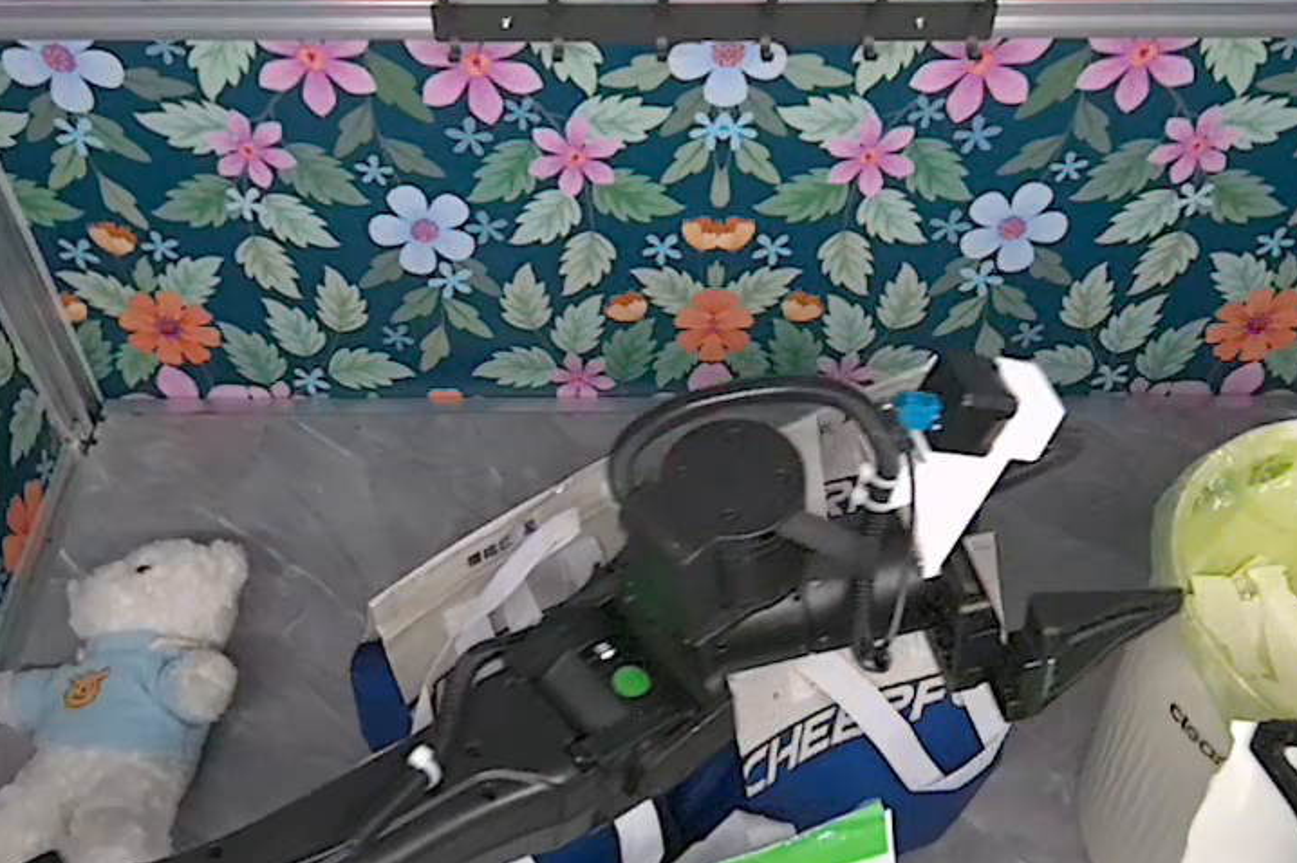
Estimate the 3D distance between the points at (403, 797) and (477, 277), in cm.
74.9
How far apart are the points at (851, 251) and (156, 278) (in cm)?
60.6
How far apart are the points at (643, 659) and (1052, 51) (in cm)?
68.3
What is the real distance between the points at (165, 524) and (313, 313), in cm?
22.7
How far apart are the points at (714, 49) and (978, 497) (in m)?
0.589
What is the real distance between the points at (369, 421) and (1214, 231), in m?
0.764
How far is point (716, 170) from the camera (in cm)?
107.8
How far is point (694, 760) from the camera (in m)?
0.554
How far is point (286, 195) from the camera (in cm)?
109.3
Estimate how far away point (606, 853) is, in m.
0.754
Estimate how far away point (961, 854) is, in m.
0.956
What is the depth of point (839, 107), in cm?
103.7
